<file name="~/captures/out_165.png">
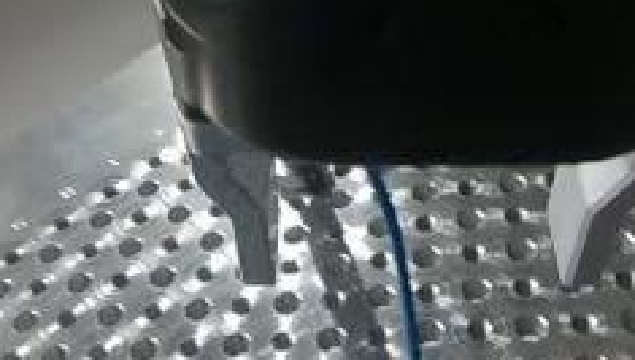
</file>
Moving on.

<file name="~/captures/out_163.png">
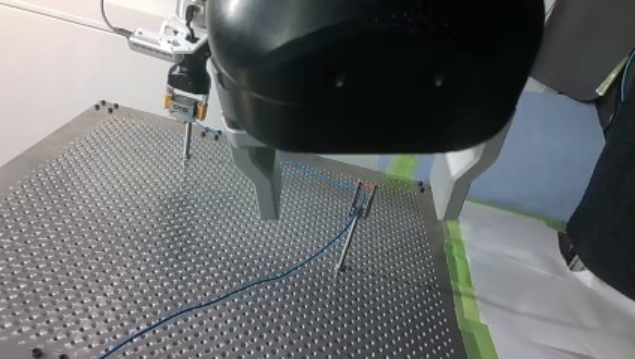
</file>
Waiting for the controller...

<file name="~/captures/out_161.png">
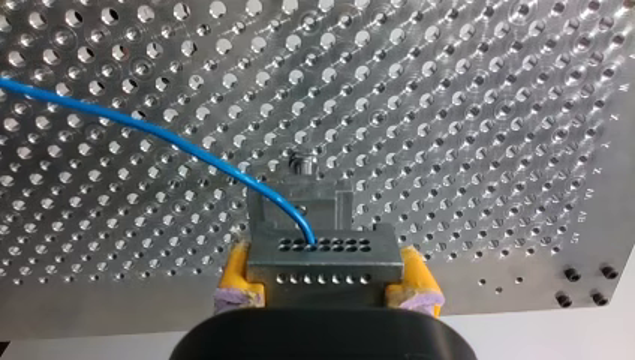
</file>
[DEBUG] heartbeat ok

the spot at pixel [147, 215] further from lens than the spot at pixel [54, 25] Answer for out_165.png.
no

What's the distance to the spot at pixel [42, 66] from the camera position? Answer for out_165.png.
68.2 inches

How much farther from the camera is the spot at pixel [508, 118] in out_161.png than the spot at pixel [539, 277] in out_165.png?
2.2 inches

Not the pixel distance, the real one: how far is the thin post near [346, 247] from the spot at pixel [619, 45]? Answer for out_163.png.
44.5 inches

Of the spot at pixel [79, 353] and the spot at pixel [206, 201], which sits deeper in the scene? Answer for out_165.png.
the spot at pixel [206, 201]

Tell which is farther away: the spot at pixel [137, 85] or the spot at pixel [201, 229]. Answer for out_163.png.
the spot at pixel [137, 85]

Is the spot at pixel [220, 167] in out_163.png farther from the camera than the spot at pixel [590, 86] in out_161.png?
yes

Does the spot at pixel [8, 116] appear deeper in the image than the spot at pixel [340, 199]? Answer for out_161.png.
yes

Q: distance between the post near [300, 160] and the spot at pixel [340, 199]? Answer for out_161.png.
4.9 inches

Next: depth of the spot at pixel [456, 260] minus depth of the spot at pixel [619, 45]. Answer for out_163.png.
-18.1 inches

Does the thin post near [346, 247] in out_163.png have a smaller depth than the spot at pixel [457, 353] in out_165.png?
no

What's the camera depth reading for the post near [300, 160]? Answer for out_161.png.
11.7 inches

